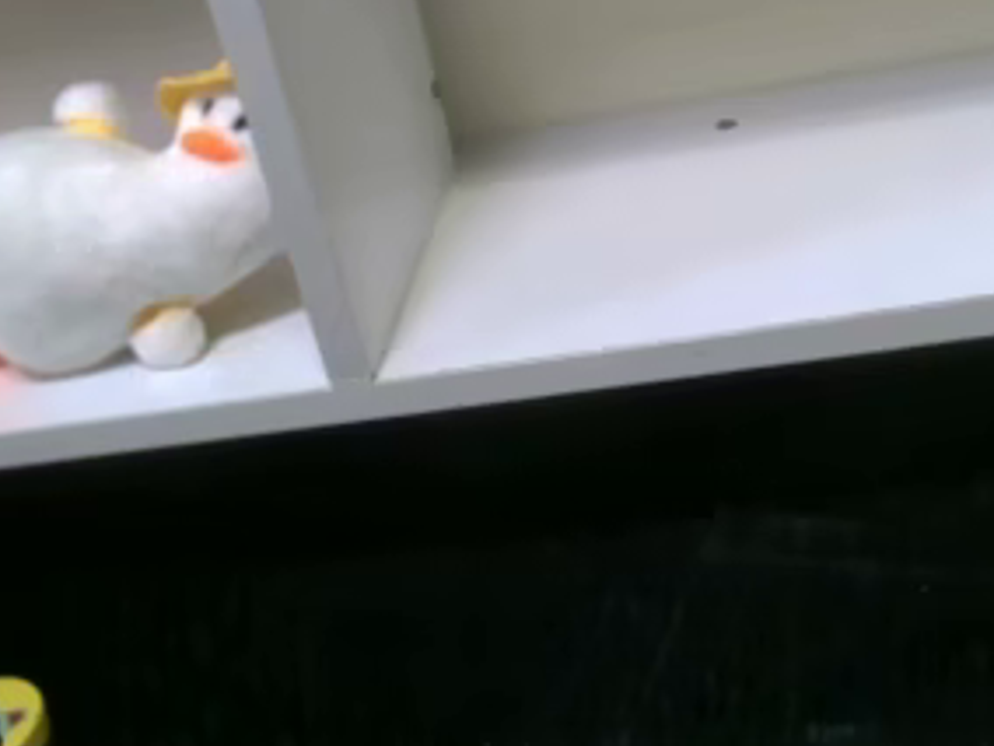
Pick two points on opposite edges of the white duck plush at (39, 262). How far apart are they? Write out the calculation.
Actual size: about 7.5 cm
Opposite edges: (21, 132), (55, 371)
Size in the image = sqrt((55 - 21)^2 + (371 - 132)^2) = 241 px
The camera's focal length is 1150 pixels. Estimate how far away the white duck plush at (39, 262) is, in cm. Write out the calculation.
Depth = focal length * actual size / size in the image = 1150 * 7.5 / 241 = 35.8 cm
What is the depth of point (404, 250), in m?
0.376
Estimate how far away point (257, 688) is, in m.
0.354
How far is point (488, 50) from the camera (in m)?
0.483
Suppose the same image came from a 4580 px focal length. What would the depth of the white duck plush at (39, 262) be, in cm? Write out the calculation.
Depth = focal length * actual size / size in the image = 4580 * 7.5 / 241 = 142.5 cm
